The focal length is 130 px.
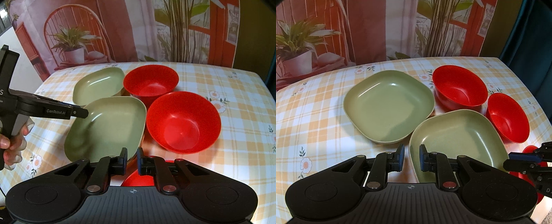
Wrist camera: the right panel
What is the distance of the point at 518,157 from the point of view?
0.447 ft

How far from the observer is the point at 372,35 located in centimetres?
33.4

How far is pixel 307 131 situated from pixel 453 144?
10.75 inches

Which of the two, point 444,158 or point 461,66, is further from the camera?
point 461,66

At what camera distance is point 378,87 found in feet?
0.86

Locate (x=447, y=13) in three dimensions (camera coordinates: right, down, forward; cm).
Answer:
(11.6, -33.0, 30.2)

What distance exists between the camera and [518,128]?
208mm

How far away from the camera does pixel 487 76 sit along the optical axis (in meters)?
0.34

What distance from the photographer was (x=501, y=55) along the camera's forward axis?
21.57 inches

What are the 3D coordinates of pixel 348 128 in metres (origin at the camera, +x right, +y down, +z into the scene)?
(-0.113, 0.021, 0.213)

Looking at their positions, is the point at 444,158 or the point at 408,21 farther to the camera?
the point at 408,21

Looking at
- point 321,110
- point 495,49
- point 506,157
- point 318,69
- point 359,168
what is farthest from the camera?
point 495,49

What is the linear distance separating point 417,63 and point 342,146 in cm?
28.3

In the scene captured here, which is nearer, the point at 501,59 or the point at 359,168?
the point at 359,168

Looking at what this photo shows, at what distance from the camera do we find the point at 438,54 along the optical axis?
0.45 metres

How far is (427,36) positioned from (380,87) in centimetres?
26.5

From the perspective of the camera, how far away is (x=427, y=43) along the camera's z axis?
0.40 metres

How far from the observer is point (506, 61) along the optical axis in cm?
52.3

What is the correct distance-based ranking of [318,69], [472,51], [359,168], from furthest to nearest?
[472,51], [318,69], [359,168]

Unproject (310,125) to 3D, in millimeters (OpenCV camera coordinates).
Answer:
(-207, 18, 206)

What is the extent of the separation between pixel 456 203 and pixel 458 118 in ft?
0.53

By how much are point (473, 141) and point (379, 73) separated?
22.3cm

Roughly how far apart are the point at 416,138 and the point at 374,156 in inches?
2.94
